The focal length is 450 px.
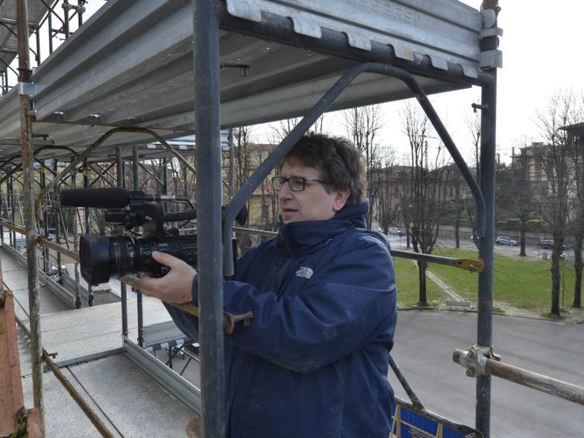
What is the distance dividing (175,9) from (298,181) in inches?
30.1

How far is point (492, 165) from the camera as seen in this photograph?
7.70 ft

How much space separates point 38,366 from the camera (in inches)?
126

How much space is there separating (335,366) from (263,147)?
22.3 m

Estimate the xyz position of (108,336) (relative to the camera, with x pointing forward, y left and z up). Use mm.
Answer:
(7092, 2802, -1791)

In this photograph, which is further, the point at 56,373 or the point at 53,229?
the point at 53,229

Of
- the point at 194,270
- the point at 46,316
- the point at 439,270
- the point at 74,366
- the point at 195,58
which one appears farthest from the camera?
the point at 439,270

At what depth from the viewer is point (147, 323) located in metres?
7.46

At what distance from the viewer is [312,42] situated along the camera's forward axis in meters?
1.42

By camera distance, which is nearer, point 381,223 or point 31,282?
point 31,282

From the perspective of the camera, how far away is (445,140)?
218 centimetres

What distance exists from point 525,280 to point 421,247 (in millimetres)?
6693

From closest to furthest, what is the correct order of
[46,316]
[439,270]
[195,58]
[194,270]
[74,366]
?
[195,58] < [194,270] < [74,366] < [46,316] < [439,270]

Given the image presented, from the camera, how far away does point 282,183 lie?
1.91 meters

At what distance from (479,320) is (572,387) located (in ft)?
1.94

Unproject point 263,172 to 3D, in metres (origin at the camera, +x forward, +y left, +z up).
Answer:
(1.48, 0.09, 0.15)

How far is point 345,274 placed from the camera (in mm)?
1517

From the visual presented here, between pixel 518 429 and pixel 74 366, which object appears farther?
pixel 518 429

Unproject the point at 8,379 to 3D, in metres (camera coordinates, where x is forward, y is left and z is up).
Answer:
(1.44, 0.87, -0.49)

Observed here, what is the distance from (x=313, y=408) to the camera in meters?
1.51

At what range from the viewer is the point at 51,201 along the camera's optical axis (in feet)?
39.1

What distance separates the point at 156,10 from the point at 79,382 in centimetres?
558

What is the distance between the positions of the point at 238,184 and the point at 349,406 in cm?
1990
